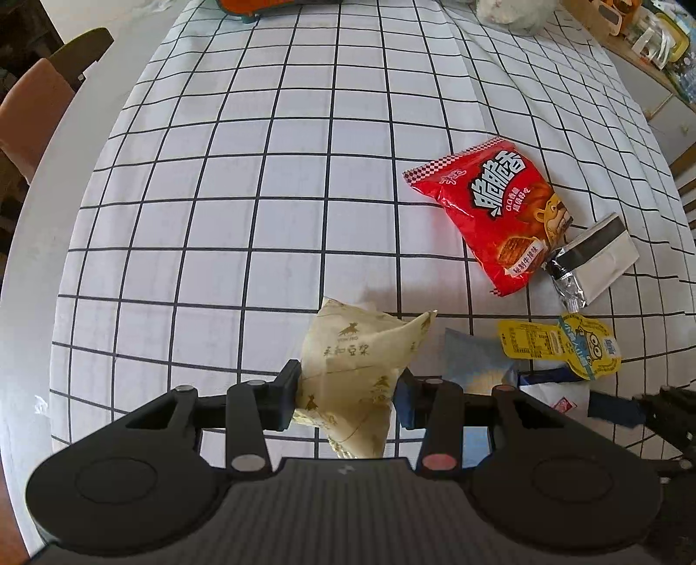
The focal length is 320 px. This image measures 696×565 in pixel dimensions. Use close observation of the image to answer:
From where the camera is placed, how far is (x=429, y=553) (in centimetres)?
3.7

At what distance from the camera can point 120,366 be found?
0.583 feet

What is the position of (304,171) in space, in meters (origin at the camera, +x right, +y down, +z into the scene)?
(-0.027, -0.082, 0.217)

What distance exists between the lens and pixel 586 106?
0.868 ft

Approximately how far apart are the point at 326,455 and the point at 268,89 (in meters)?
0.283

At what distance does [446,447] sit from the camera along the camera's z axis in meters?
0.063

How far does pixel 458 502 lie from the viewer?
0.158 feet

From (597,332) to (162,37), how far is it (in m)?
0.546

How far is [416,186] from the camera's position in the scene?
20.4cm

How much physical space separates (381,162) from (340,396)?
0.169 meters

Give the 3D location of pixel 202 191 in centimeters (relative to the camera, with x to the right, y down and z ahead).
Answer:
(-10.2, -6.9, 21.1)

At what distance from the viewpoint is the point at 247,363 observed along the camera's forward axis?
0.602ft

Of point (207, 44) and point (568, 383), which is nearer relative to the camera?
point (568, 383)

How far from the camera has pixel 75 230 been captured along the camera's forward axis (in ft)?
0.656

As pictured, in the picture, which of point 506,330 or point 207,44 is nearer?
point 506,330

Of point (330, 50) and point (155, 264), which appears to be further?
point (330, 50)

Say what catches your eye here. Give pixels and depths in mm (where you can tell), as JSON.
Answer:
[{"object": "chair", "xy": [48, 87]}, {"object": "cream paper snack packet", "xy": [356, 370], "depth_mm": 121}, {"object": "white tablecloth", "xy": [261, 173], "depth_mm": 215}]

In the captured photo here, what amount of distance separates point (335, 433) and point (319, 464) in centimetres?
6.4
